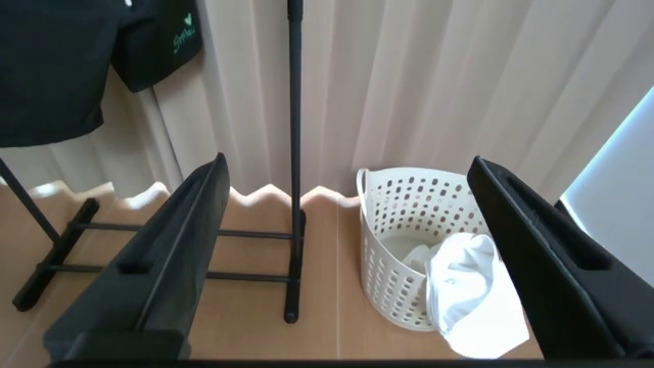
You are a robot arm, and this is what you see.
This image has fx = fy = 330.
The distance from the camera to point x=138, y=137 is 43in.
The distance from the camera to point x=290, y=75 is 26in.
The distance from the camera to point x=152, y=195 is 50in.
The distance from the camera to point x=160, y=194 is 50in.
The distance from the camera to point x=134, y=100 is 38in.
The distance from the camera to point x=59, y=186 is 49in.
